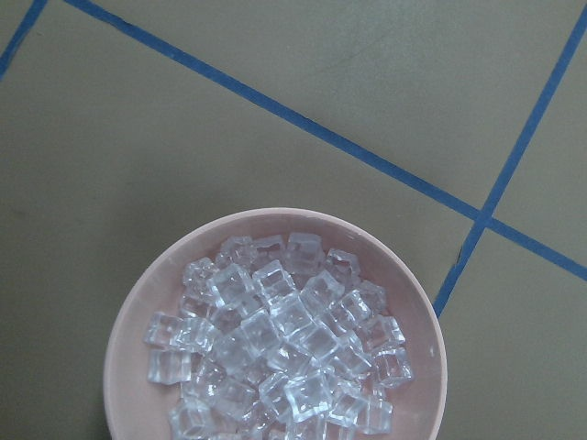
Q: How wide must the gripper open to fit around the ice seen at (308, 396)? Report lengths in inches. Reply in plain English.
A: 1.1 in
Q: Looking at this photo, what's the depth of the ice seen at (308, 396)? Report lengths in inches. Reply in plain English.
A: The depth is 11.5 in.
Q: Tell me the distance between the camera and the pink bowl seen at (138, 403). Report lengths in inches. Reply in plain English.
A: Maybe 10.9 in.
